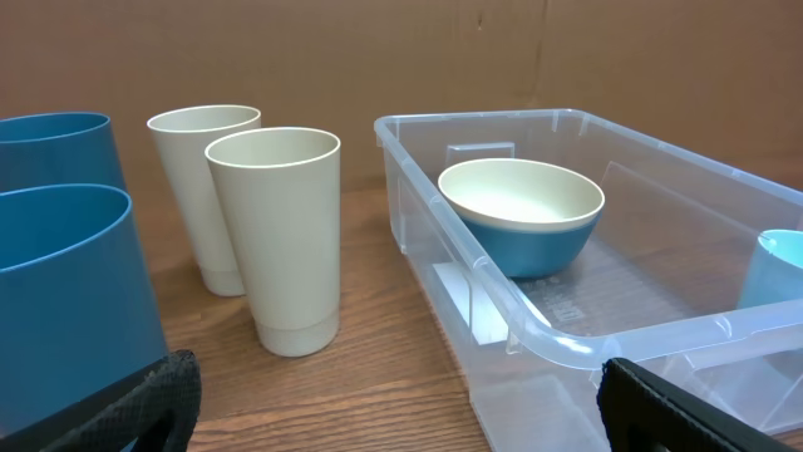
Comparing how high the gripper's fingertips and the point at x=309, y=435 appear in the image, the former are higher.
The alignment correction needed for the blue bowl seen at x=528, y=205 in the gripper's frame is 0.15 metres right and 0.12 metres down.
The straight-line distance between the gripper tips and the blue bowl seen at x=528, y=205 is 0.42 metres.
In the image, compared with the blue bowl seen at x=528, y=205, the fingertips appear lower.
